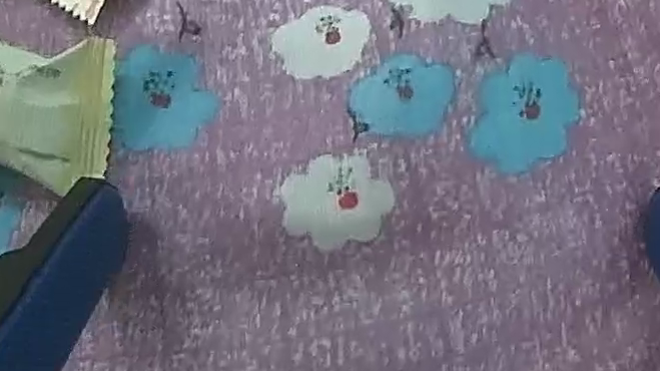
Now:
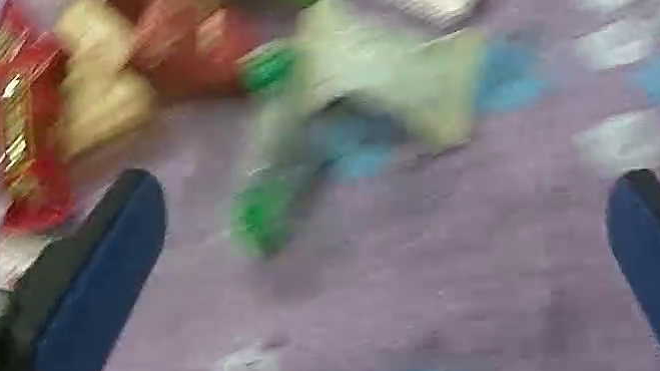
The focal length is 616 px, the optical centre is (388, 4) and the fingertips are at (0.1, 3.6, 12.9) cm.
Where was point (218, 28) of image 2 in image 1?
out of view
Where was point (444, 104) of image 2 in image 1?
[72, 149]
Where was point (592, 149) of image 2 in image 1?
[280, 214]
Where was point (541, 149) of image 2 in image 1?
[207, 216]
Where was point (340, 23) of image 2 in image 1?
out of view
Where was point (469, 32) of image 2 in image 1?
[103, 39]
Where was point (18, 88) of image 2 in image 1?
out of view
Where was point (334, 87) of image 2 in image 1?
out of view
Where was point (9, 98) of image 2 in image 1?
out of view
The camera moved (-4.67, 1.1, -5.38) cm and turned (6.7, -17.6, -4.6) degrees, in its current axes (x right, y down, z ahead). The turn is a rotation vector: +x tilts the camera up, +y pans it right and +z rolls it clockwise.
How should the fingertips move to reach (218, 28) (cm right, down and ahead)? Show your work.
Match in image 1: out of view, so can't triangulate
Depth by eye ~ 19.2 cm
Right of the camera = (x - centre x) * depth / focal length = (218 - 388) * 19.2 / 616 = -5.3 cm
Down from the camera = (y - centre y) * depth / focal length = (28 - 4) * 19.2 / 616 = 0.7 cm
Offset = (right, down, depth) - fingertips = (-5.3, 0.7, 19.2) - (0.1, 3.6, 12.9) = (-5.4, -2.9, 6.3) cm
Between the fingers? no
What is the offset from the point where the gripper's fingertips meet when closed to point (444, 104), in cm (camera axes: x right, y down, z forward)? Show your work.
Match in image 1: (72, 149)
Lens distortion: too large to triangulate
Depth by eye ~ 17.4 cm
Right of the camera = (x - centre x) * depth / focal length = (444 - 388) * 17.4 / 616 = 1.6 cm
Down from the camera = (y - centre y) * depth / focal length = (104 - 4) * 17.4 / 616 = 2.8 cm
Offset = (right, down, depth) - fingertips = (1.6, 2.8, 17.4) - (0.1, 3.6, 12.9) = (1.5, -0.8, 4.5) cm
Between the fingers? no
